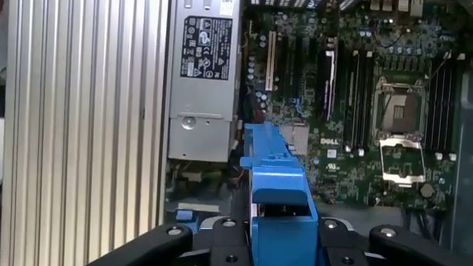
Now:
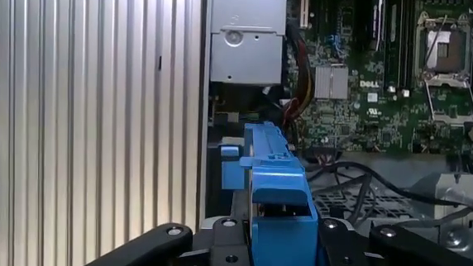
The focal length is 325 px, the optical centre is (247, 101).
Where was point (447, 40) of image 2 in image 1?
[403, 104]
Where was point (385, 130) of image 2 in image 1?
[343, 183]
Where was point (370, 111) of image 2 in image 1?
[329, 166]
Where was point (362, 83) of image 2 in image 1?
[323, 140]
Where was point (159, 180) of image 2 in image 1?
[140, 218]
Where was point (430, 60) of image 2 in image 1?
[386, 121]
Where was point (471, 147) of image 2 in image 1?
[424, 201]
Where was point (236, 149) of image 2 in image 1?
[190, 213]
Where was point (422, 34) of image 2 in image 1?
[379, 97]
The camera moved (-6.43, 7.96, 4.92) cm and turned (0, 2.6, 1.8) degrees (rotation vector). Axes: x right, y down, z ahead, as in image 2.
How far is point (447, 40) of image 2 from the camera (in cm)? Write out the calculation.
In image 1: (403, 104)
Lens distortion: small
Without the rotation = (403, 104) rotated by (0, -2.6, -1.8) degrees = (385, 99)
Disparity in x = 385 − 447 = -62 px
Pixels from centre = 385 − 247 = 138 px
Depth = (focal length × move right − pixels from centre × move ahead) / disparity = (325 × (-6.43) − 138 × 4.92) / (-62) = (-2089.75 − 678.96) / (-62) = -2768.71 / (-62) = 44.7 cm
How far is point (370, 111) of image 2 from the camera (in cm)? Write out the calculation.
In image 1: (329, 166)
Lens distortion: small
Without the rotation = (329, 166) rotated by (0, -2.6, -1.8) degrees = (315, 163)
Disparity in x = 315 − 370 = -55 px
Pixels from centre = 315 − 247 = 68 px
Depth = (focal length × move right − pixels from centre × move ahead) / disparity = (325 × (-6.43) − 68 × 4.92) / (-55) = (-2089.75 − 334.56) / (-55) = -2424.31 / (-55) = 44.1 cm
